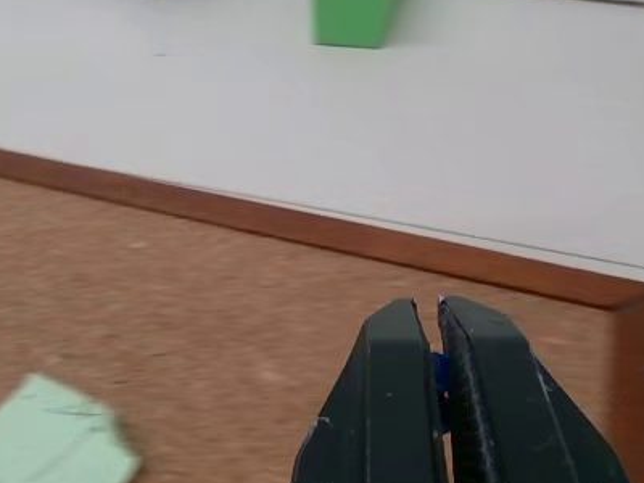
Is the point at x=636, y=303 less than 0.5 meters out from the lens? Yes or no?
Yes

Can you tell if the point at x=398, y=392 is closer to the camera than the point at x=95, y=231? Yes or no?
Yes

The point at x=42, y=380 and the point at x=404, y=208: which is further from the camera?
The more distant is the point at x=404, y=208.

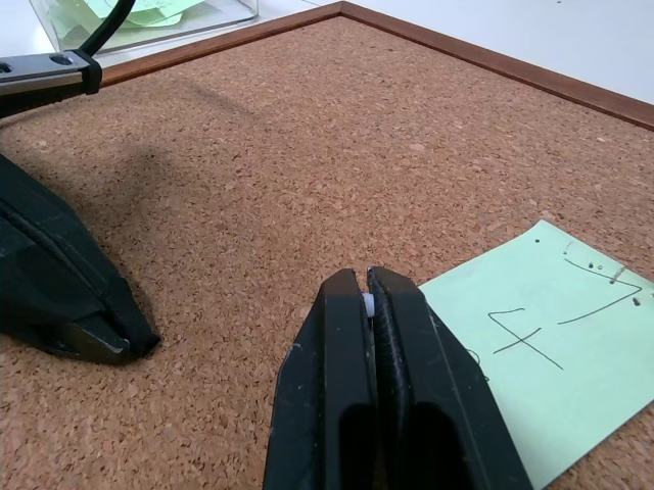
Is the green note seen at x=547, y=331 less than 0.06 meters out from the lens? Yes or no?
No

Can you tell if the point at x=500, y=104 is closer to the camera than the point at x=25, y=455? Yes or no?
No

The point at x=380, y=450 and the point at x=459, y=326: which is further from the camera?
The more distant is the point at x=459, y=326.

